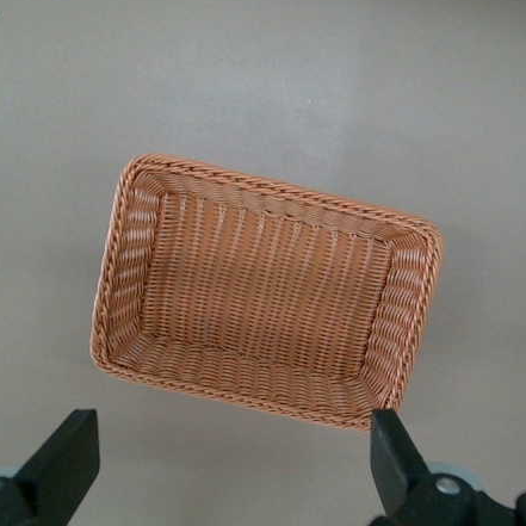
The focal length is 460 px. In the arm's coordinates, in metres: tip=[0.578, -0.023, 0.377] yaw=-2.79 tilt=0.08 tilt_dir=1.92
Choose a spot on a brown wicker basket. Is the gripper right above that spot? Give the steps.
Brown wicker basket: pixel (270, 296)
Where the gripper would land: (256, 244)
Error right in the image ≈ 0.015 m
Error up in the image ≈ -0.061 m
Image right, in the arm's axes = (cos(yaw), sin(yaw)) = (cos(-2.79), sin(-2.79)) = (-0.939, -0.344)
Image up, in the arm's axes = (-sin(yaw), cos(yaw)) = (0.344, -0.939)
Move = error right * image right + error up * image up = 0.015 * (-0.939, -0.344) + (-0.061) * (0.344, -0.939) = (-0.035, 0.052) m
New position = tip + move = (0.578, -0.023) + (-0.035, 0.052) = (0.543, 0.029) m
Distance to move = sqrt((-0.035)^2 + 0.052^2) = 0.063 m
Lined up (within 0.02 m)? 0.063 >= 0.02, so no
